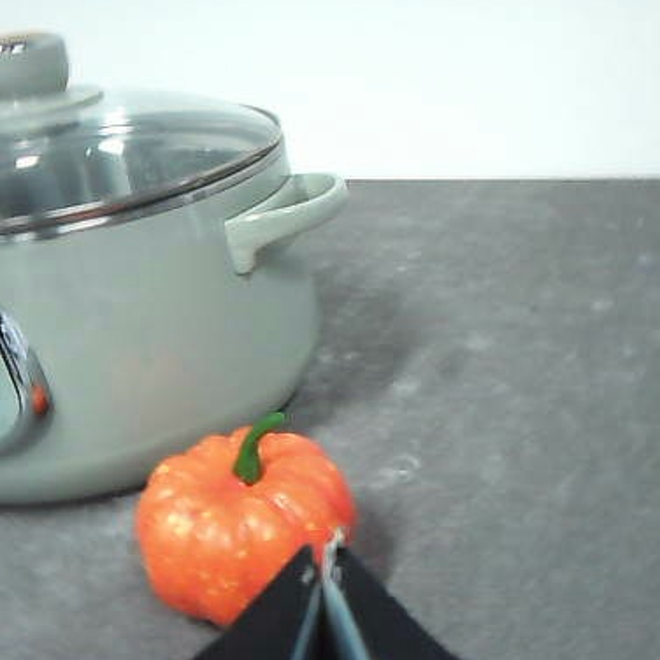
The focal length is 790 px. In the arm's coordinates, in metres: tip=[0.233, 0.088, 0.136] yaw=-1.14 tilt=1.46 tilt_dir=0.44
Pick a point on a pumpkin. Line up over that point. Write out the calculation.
Pumpkin: at (230, 529)
Going straight down, the gripper lands: below the image
Gap right in the image ≈ -0.038 m
Gap up in the image ≈ 0.118 m
Image right, in the arm's axes = (cos(yaw), sin(yaw)) = (cos(-1.14), sin(-1.14)) = (0.418, -0.909)
Image up, in the arm's axes = (-sin(yaw), cos(yaw)) = (0.909, 0.418)
Move = gap right × image right + gap up × image up = -0.038 × (0.418, -0.909) + 0.118 × (0.909, 0.418) = (0.091, 0.084) m
Goal = tip + move = (0.233, 0.088) + (0.091, 0.084) = (0.324, 0.172) m
Distance to move = √(0.091² + 0.084²) = 0.124 m
Lined up already (within 0.02 m)? 0.124 ≥ 0.02, so no
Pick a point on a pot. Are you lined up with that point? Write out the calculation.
Pot: at (65, 329)
Going straight down, the gripper lands: below the image
Gap right in the image ≈ -0.104 m
Gap up in the image ≈ 0.190 m
Image right, in the arm's axes = (cos(yaw), sin(yaw)) = (cos(-1.14), sin(-1.14)) = (0.418, -0.909)
Image up, in the arm's axes = (-sin(yaw), cos(yaw)) = (0.909, 0.418)
Move = gap right × image right + gap up × image up = -0.104 × (0.418, -0.909) + 0.190 × (0.909, 0.418) = (0.129, 0.174) m
Goal = tip + move = (0.233, 0.088) + (0.129, 0.174) = (0.362, 0.262) m
Distance to move = √(0.129² + 0.174²) = 0.217 m
Lined up (within 0.02 m)? 0.217 ≥ 0.02, so no
